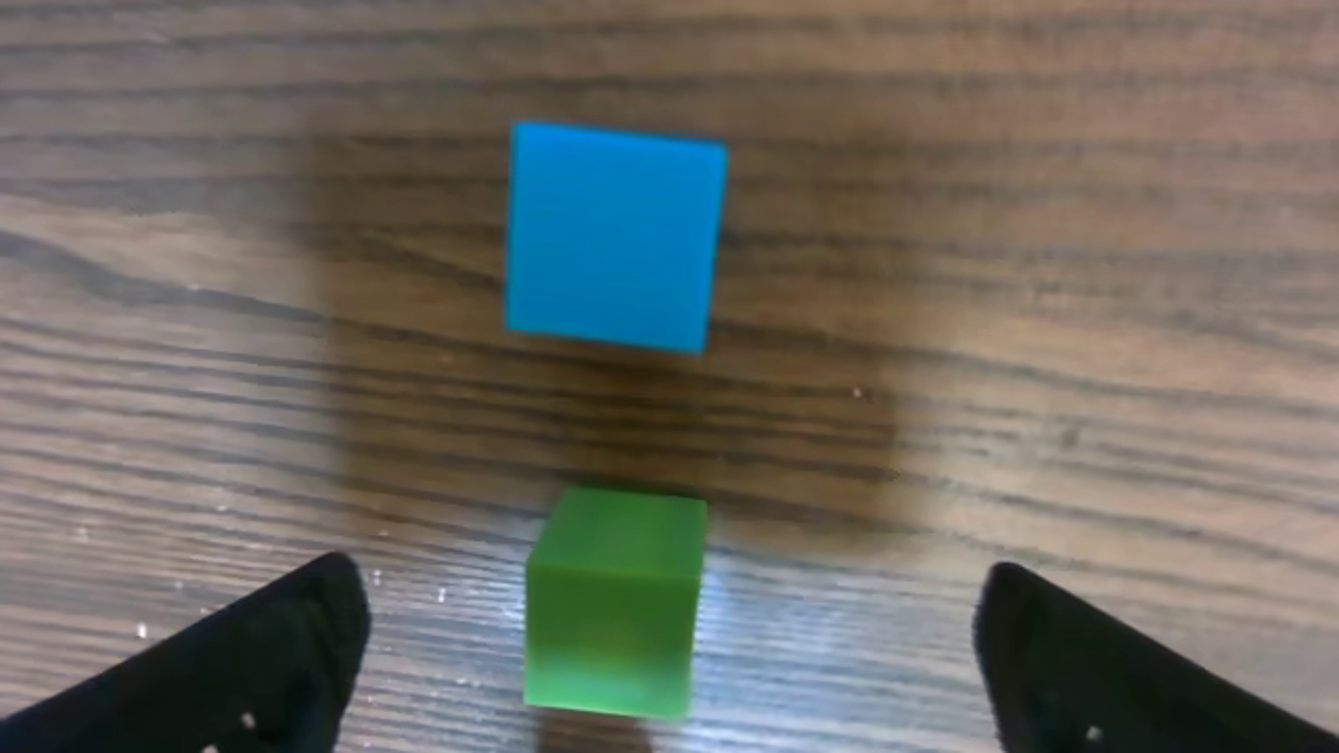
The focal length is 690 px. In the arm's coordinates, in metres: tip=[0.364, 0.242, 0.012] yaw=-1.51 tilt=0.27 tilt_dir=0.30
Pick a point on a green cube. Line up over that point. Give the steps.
Green cube: at (616, 557)
Going straight down, the gripper lands at: (669, 589)
Offset right in the picture ~ -0.008 m
Offset up in the picture ~ 0.002 m
Picture right, in the arm's axes = (cos(yaw), sin(yaw)) = (cos(-1.51), sin(-1.51)) = (0.061, -0.998)
Picture up, in the arm's axes = (-sin(yaw), cos(yaw)) = (0.998, 0.061)
Move = offset right * picture right + offset up * picture up = -0.008 * (0.061, -0.998) + 0.002 * (0.998, 0.061) = (0.002, 0.008) m
Goal = tip + move = (0.364, 0.242) + (0.002, 0.008) = (0.366, 0.250) m
Distance to move = sqrt(0.002**2 + 0.008**2) = 0.008 m
Lined up before moving (within 0.02 m)? 0.008 < 0.02, so yes
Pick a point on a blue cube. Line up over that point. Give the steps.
Blue cube: at (616, 191)
Going straight down, the gripper lands at: (669, 589)
Offset right in the picture ~ -0.008 m
Offset up in the picture ~ 0.057 m
Picture right, in the arm's axes = (cos(yaw), sin(yaw)) = (cos(-1.51), sin(-1.51)) = (0.061, -0.998)
Picture up, in the arm's axes = (-sin(yaw), cos(yaw)) = (0.998, 0.061)
Move = offset right * picture right + offset up * picture up = -0.008 * (0.061, -0.998) + 0.057 * (0.998, 0.061) = (0.056, 0.011) m
Goal = tip + move = (0.364, 0.242) + (0.056, 0.011) = (0.420, 0.253) m
Distance to move = sqrt(0.056**2 + 0.011**2) = 0.057 m
Lined up before moving (within 0.02 m)? 0.057 >= 0.02, so no
